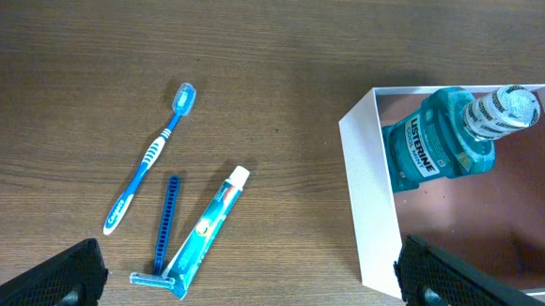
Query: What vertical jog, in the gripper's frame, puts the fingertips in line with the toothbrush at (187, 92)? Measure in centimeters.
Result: Down: 2.7 cm
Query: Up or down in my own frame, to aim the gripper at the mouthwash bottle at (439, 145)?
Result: Down
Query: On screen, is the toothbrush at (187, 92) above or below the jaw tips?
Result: Above
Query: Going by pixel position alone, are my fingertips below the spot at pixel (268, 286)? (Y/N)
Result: N
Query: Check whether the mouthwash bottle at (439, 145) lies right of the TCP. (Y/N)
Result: Y
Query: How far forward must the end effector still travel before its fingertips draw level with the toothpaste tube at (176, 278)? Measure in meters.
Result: Around 0.144 m
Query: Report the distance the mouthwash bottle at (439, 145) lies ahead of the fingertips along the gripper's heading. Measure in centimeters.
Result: Around 15.5 cm
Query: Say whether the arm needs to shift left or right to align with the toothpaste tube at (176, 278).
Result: Left
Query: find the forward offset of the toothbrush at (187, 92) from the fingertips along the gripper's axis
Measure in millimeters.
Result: Around 272 mm
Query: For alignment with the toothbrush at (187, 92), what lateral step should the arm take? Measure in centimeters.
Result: Left: 7.6 cm
